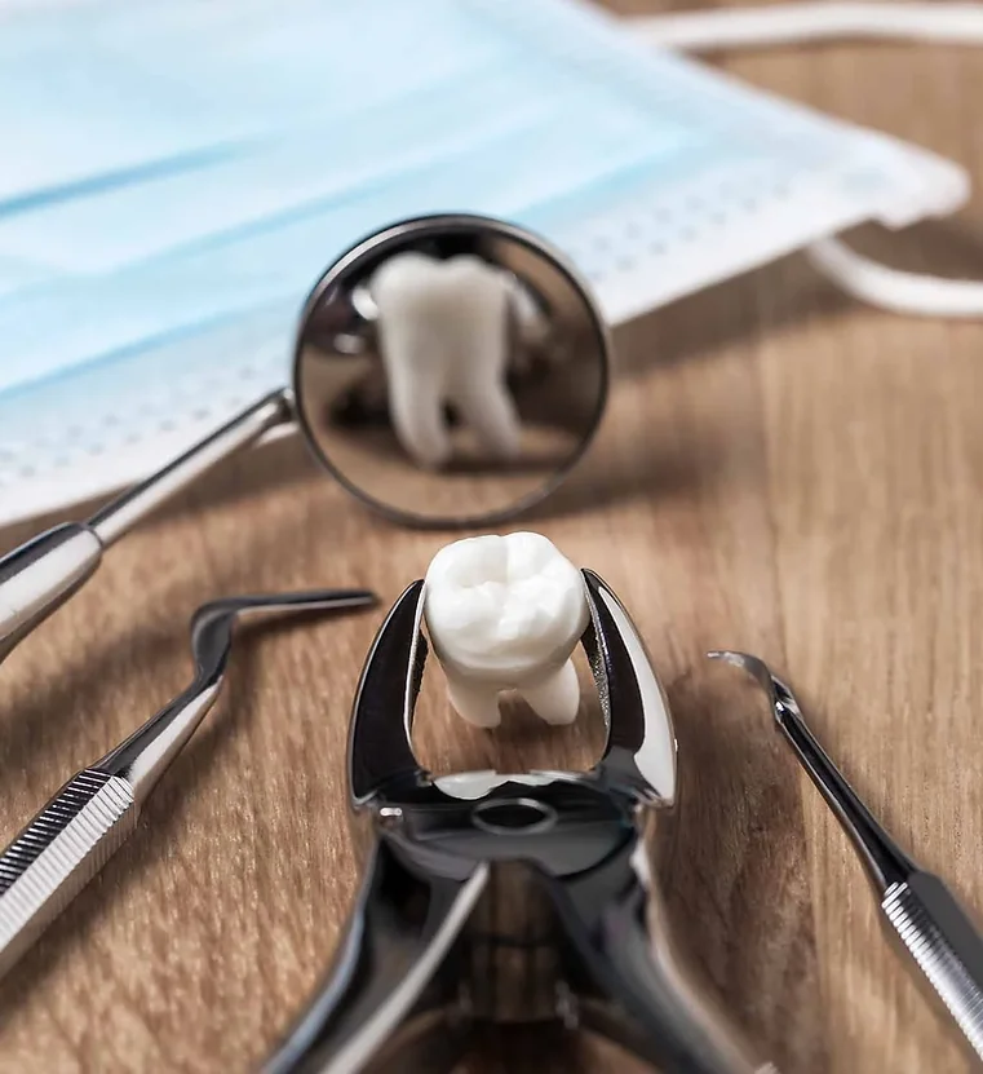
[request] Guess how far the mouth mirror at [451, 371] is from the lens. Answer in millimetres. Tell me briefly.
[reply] Looks like 149 millimetres.
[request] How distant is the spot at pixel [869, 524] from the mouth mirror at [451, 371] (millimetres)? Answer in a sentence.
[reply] They're about 31 millimetres apart.
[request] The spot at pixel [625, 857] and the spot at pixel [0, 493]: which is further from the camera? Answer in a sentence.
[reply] The spot at pixel [0, 493], it's more distant.
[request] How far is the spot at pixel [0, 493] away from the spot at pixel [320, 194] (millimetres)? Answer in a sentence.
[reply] My estimate is 38 millimetres.
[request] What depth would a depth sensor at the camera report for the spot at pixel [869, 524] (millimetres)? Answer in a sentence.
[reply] It's 148 millimetres away.
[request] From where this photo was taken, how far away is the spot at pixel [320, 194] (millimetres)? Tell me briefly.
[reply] Maybe 170 millimetres.
